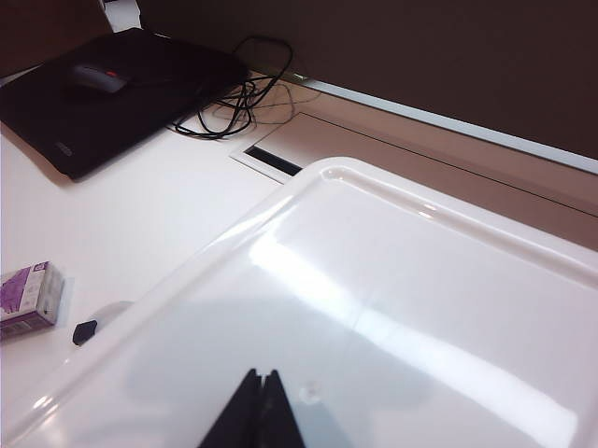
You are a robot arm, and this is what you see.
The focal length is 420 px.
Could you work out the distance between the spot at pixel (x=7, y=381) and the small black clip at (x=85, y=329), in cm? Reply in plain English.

Between the spot at pixel (x=7, y=381) and the small black clip at (x=85, y=329), the distance is 7.1 centimetres.

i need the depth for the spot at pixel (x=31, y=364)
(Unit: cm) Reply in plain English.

In camera coordinates, the spot at pixel (x=31, y=364) has a depth of 32.3 centimetres.

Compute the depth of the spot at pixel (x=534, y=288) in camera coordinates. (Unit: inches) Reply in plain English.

The z-distance from the camera to the spot at pixel (x=534, y=288) is 10.0 inches.

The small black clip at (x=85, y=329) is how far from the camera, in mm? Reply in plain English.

From where the picture was taken, the small black clip at (x=85, y=329) is about 316 millimetres away.

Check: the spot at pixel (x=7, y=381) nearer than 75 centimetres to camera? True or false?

true

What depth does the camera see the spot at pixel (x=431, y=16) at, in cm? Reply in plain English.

The spot at pixel (x=431, y=16) is at a depth of 34.8 centimetres.

